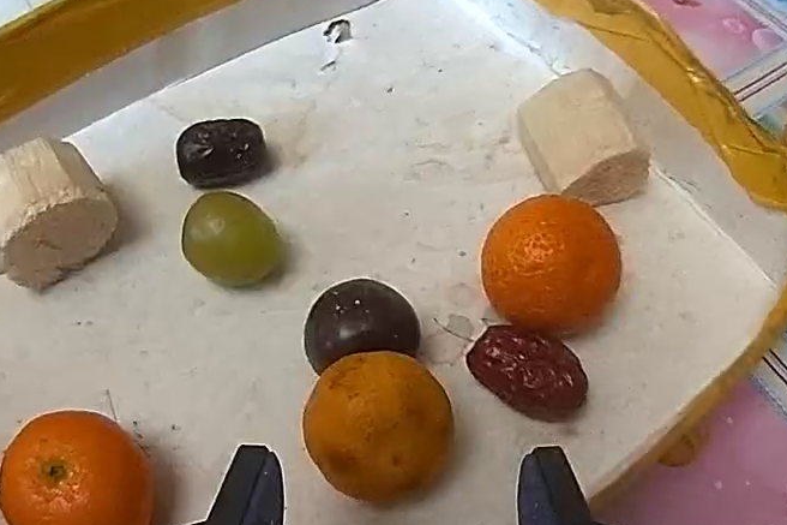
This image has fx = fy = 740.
Can you confirm whether the green fruit located at [228, 239] is narrower than 2 inches?
a. No b. Yes
b
In the picture, would the green fruit located at [228, 239] be moved right or left to get to the shallow yellow-rimmed tray located at [388, 125]?
a. left b. right
b
Which way in the image, up or down, should the robot move the shallow yellow-rimmed tray located at [388, 125] to put it at the green fruit located at [228, 239]?
a. up b. down
b
